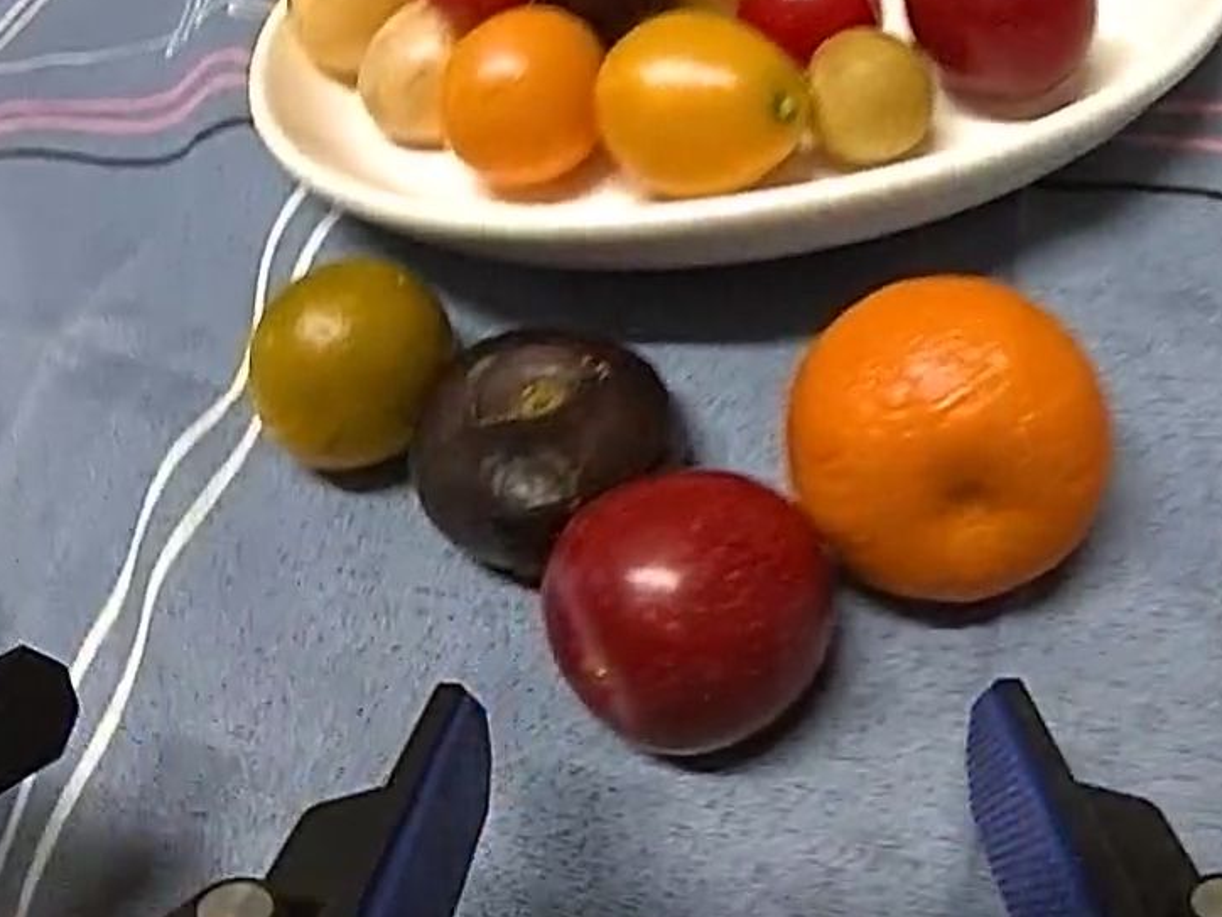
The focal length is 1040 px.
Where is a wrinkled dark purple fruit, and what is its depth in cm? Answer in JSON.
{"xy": [537, 439], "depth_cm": 15.7}
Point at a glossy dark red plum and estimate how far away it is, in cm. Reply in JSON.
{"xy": [687, 608], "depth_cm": 12.4}
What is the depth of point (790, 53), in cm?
20.8
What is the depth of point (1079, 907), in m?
0.079
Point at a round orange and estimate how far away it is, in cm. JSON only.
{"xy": [944, 439], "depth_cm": 12.7}
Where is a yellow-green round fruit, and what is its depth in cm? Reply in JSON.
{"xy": [350, 362], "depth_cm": 16.8}
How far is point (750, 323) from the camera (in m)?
0.193
